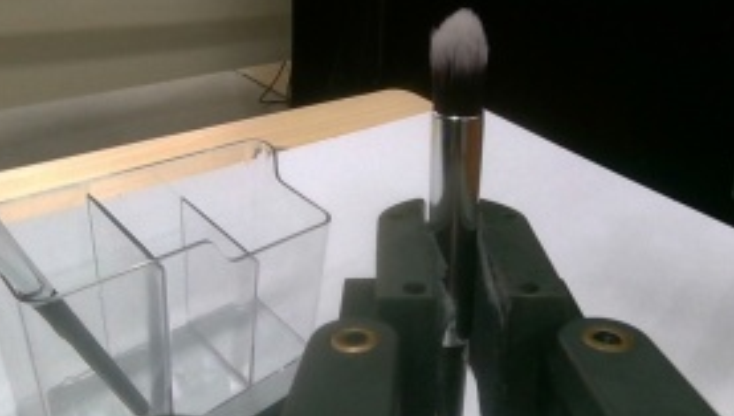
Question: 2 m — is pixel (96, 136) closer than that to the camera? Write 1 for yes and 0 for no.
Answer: 1

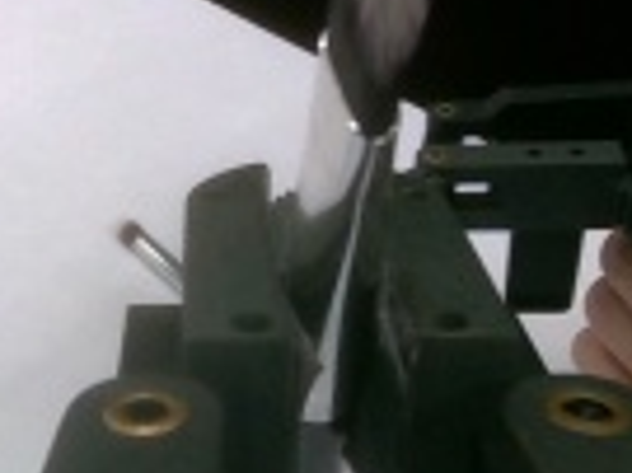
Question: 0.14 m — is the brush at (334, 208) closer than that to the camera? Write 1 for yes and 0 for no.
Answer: 1

